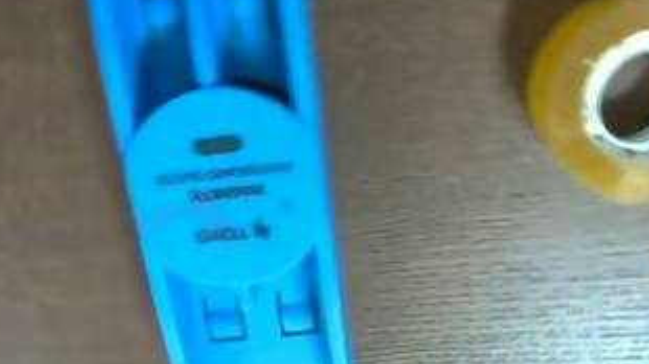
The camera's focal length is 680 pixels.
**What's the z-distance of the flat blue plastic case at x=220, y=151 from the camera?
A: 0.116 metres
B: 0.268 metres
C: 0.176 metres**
C

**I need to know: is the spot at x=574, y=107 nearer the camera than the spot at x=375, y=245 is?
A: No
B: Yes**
B

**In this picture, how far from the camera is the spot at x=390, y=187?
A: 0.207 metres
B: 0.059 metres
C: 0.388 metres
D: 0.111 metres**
A

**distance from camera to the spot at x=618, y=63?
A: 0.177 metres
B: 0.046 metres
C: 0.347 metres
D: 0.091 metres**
A

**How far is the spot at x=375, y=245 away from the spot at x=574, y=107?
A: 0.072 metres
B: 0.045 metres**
A

